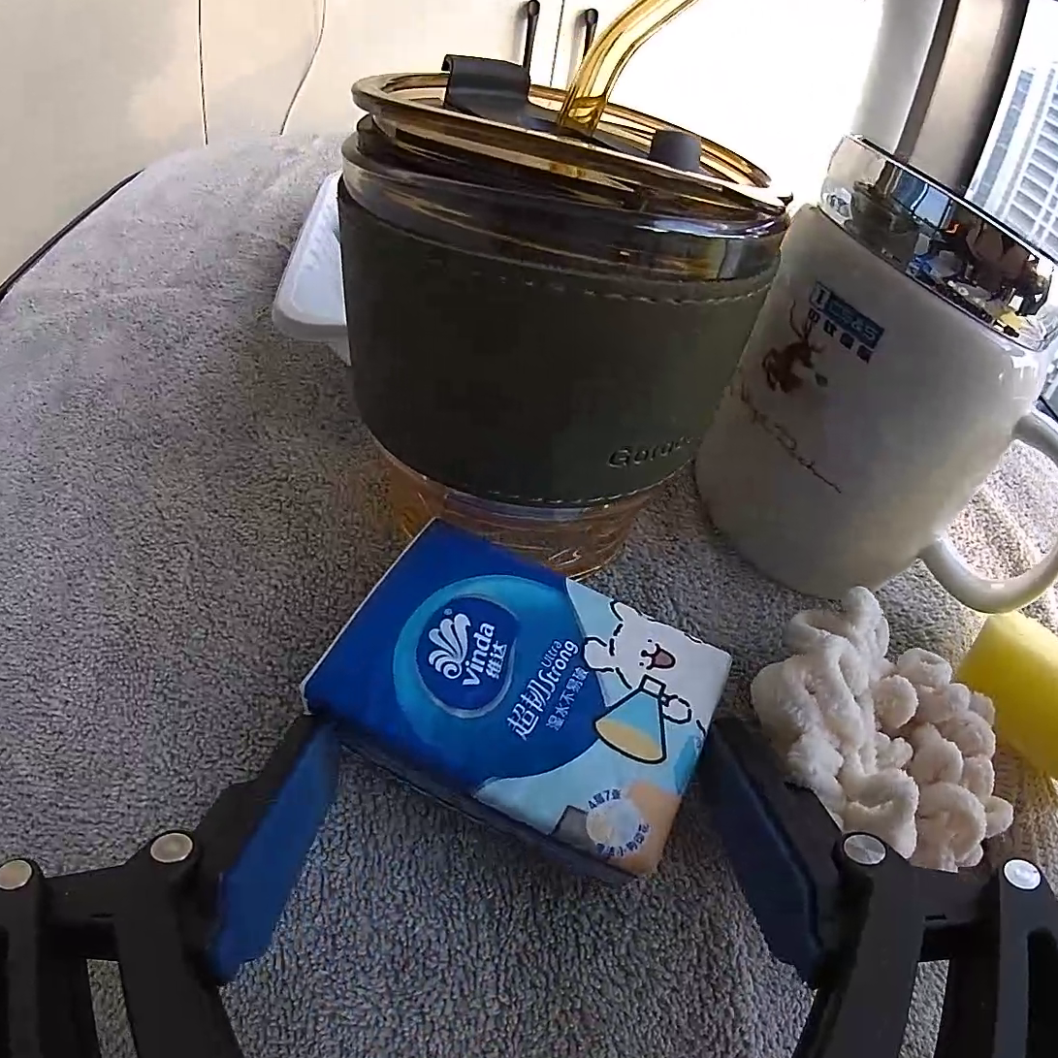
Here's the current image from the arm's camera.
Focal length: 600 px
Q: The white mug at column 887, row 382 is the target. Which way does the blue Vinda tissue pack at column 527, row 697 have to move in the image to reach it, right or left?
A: right
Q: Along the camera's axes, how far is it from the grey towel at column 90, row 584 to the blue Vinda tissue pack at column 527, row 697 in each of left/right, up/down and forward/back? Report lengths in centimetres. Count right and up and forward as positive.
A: +12.2, -1.9, -3.2
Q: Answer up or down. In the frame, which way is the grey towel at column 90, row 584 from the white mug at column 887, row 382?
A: down
